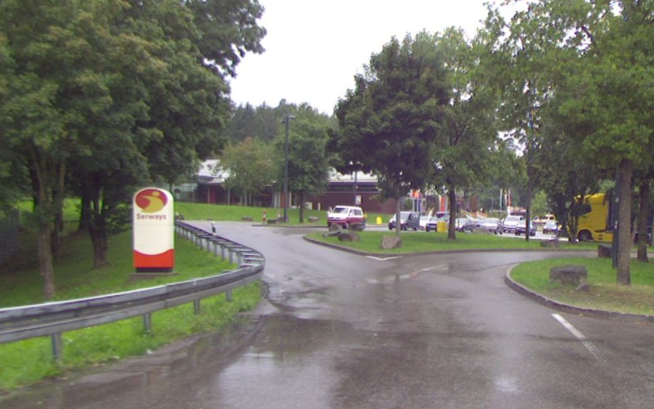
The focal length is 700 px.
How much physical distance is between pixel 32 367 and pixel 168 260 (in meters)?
18.6

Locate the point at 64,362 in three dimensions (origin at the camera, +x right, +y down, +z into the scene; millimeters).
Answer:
(-2726, 1613, 7609)

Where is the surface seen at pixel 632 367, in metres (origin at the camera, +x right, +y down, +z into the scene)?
(3.62, 1.86, 7.82)

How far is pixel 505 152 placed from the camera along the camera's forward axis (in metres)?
44.7

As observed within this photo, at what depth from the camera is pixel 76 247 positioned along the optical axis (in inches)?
1314

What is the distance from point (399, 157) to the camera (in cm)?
3535

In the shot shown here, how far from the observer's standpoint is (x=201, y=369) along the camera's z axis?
25.7 ft

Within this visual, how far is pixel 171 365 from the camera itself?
7999 millimetres

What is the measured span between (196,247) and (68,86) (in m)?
11.2

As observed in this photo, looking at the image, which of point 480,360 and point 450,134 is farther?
point 450,134

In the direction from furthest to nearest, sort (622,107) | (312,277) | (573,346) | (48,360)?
(312,277) → (622,107) → (573,346) → (48,360)

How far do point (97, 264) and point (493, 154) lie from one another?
2558 cm

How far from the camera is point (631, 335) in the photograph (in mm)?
10295

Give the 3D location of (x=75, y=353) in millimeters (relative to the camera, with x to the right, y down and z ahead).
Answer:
(-2740, 1590, 7975)

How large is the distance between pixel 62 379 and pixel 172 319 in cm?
297

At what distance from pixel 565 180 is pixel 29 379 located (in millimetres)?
44459

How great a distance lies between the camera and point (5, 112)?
18.7 meters

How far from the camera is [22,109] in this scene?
18903 mm

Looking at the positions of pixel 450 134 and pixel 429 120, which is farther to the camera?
pixel 450 134

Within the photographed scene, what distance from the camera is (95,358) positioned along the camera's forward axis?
26.6 feet

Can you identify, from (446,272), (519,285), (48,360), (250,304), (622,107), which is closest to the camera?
(48,360)

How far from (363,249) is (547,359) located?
21.8 m

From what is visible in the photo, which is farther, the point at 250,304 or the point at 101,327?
the point at 250,304
